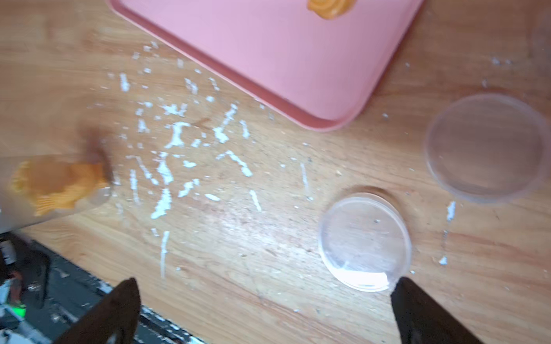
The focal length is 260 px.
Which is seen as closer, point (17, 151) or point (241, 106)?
point (241, 106)

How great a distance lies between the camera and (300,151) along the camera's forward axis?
22.1 cm

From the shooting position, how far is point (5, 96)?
0.38 m

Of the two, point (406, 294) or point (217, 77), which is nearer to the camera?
point (406, 294)

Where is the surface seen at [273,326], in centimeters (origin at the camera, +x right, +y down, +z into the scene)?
(-0.3, 12.7, 25.0)

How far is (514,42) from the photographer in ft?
0.53

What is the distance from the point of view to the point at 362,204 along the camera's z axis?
208 mm

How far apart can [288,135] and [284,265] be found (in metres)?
0.10

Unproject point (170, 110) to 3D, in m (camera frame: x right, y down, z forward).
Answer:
(-0.110, -0.061, 0.267)

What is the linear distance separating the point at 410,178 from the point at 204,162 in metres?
0.18

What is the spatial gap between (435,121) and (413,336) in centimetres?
13.9

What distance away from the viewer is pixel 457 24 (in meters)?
0.17

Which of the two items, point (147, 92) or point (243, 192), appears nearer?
point (243, 192)

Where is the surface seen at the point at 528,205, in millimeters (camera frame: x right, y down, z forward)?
(157, 18, 171)

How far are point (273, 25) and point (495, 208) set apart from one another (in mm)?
203

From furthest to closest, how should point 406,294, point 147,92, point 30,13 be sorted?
1. point 30,13
2. point 147,92
3. point 406,294

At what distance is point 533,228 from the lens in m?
0.17

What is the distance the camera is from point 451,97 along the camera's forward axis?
17.8 cm

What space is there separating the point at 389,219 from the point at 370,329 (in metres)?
0.08

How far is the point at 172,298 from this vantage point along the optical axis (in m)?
0.29

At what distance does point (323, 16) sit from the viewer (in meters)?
0.20

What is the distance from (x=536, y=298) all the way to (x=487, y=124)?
0.10m

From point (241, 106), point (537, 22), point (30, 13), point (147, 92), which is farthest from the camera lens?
point (30, 13)
